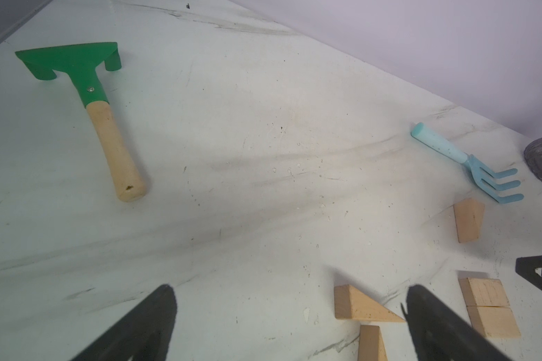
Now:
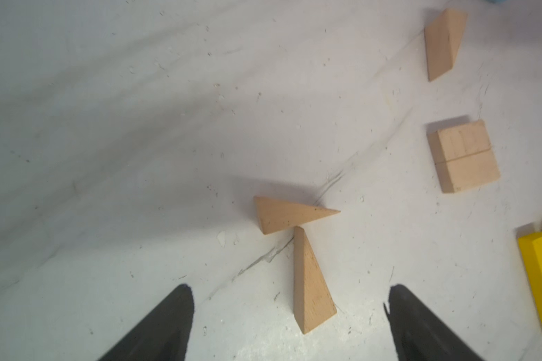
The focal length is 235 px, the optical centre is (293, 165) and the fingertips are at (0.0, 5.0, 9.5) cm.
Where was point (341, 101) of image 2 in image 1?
[399, 235]
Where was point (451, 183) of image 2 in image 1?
[482, 326]
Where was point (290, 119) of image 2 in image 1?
[364, 236]
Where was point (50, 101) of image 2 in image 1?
[224, 172]
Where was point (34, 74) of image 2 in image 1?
[221, 154]
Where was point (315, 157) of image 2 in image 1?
[379, 272]
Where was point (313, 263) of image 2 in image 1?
out of view
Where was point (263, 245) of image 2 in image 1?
[336, 334]
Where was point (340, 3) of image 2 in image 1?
[400, 171]
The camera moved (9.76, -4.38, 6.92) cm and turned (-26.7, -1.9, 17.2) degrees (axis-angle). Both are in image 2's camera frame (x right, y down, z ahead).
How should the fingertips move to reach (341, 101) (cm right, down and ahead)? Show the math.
Same point in image 1: (399, 235)
Lens distortion: small
Without the rotation = (399, 235) rotated by (26.7, 1.9, -17.2) degrees = (409, 88)
Disparity in x = 409 - 341 = 68 px
Pixels from centre = 409 - 293 = 116 px
Depth = (focal length · move right - pixels from centre · move ahead) / disparity = (235 · 9.76 - 116 · 6.92) / 68 = (2293.6 - 802.72) / 68 = 1490.88 / 68 = 21.9 cm
Right of the camera ≈ 4.5 cm
Down from the camera ≈ -5.6 cm
Offset = (right, down, depth) - fingertips = (4.5, -5.6, 21.9) - (0.0, 5.0, 9.5) = (4.5, -10.6, 12.4) cm
Is that point where the fingertips would close? no
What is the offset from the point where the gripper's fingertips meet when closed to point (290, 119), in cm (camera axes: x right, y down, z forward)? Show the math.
Same point in image 1: (364, 236)
Lens distortion: small
Without the rotation = (364, 236) rotated by (26.7, 1.9, -17.2) degrees = (373, 100)
Disparity in x = 373 - 290 = 83 px
Pixels from centre = 373 - 293 = 80 px
Depth = (focal length · move right - pixels from centre · move ahead) / disparity = (235 · 9.76 - 80 · 6.92) / 83 = (2293.6 - 553.6) / 83 = 1740 / 83 = 21.0 cm
Right of the camera ≈ -0.3 cm
Down from the camera ≈ -3.9 cm
Offset = (right, down, depth) - fingertips = (-0.3, -3.9, 21.0) - (0.0, 5.0, 9.5) = (-0.3, -8.9, 11.5) cm
Is that point where the fingertips would close? no
